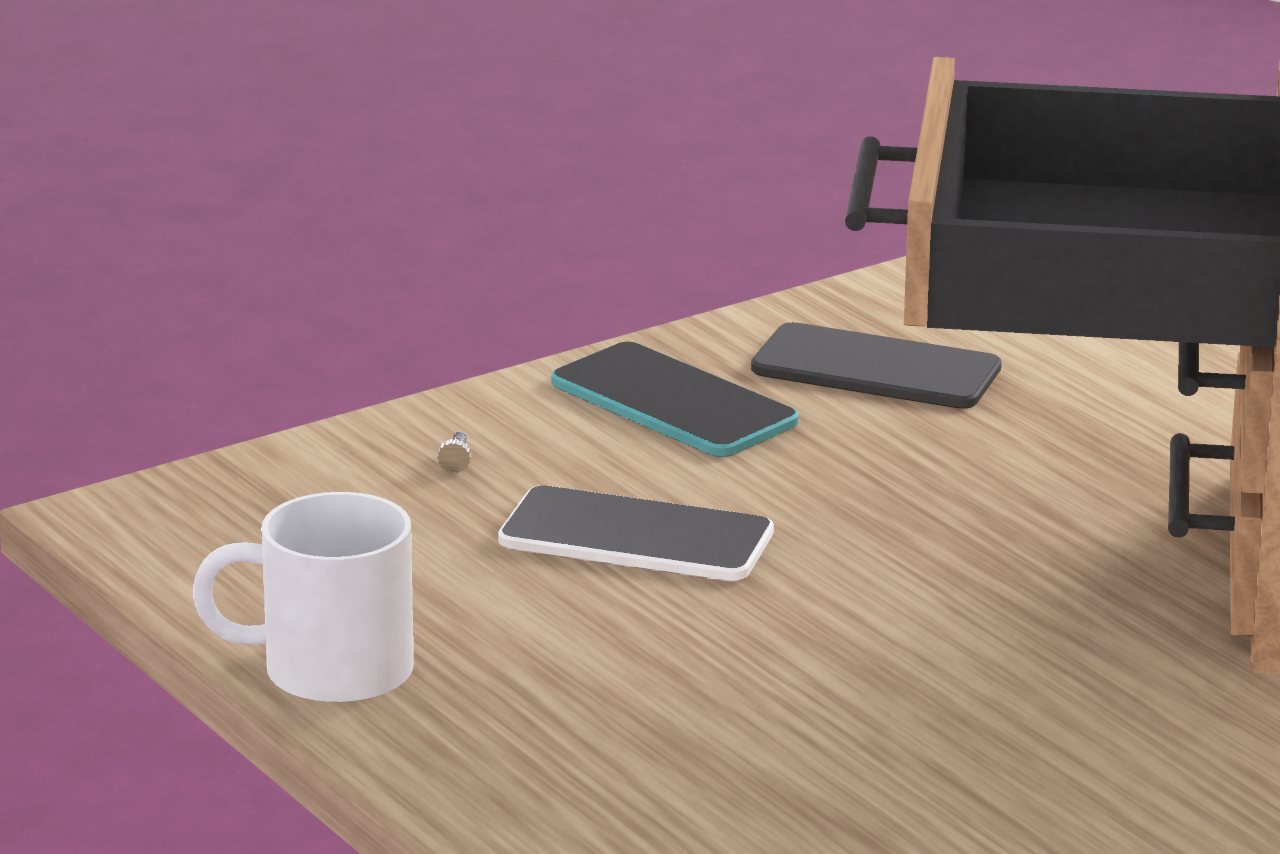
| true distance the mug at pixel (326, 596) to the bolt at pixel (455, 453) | 28 cm |
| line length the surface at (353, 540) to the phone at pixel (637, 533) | 19 cm |
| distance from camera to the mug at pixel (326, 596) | 216 cm |
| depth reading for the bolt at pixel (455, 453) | 242 cm |
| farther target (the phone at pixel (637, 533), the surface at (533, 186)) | the surface at (533, 186) |
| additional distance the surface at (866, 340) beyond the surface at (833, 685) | 37 cm |
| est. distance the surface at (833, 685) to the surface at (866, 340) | 42 cm |
